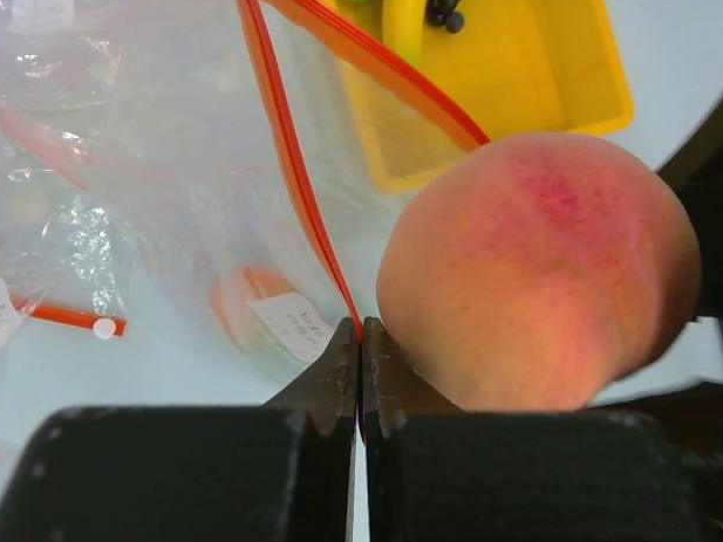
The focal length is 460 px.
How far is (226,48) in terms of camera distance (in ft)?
1.282

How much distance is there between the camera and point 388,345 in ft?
0.379

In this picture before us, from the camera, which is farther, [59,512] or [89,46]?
[89,46]

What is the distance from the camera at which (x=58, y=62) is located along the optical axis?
14.09 inches

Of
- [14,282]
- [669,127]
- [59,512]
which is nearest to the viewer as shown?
[59,512]

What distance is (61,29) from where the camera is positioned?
1.171ft

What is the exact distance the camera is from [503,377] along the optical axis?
0.328ft

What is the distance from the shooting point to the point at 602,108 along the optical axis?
0.412 metres

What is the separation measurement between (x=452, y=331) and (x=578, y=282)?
0.096ft

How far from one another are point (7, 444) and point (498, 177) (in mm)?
420

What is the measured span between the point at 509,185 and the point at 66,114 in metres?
0.382

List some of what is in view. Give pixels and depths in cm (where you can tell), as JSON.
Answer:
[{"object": "zip-top bag", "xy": [186, 164], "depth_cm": 38.5}, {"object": "zipper", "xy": [297, 175]}]

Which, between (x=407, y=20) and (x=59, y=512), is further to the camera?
(x=407, y=20)

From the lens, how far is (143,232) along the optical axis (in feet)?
1.238

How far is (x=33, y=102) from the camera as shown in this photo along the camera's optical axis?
355 millimetres

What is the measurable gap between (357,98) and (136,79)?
182 millimetres

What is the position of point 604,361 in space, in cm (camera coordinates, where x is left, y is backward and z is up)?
(-5.4, -10.1, -2.0)

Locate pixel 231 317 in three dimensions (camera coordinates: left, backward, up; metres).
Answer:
(0.111, -0.390, -0.039)
